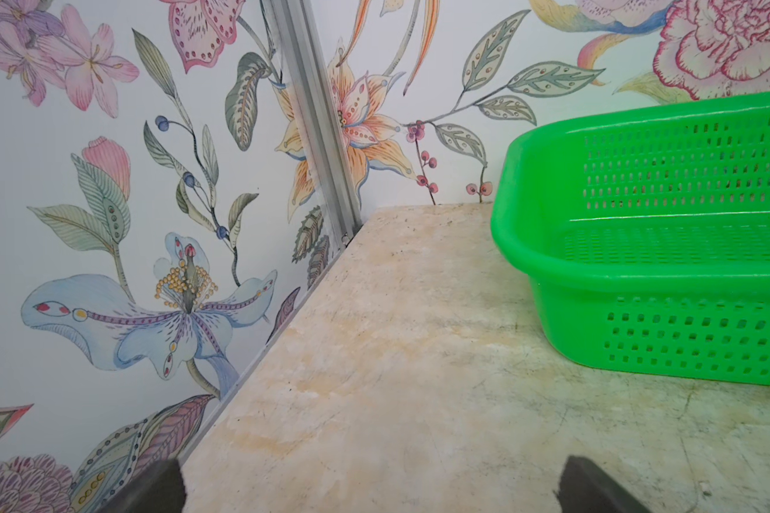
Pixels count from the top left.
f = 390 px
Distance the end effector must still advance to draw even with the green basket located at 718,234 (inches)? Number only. 10.0
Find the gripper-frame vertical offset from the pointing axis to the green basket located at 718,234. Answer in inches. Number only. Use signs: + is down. 1.9
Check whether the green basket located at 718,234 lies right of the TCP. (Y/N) Y
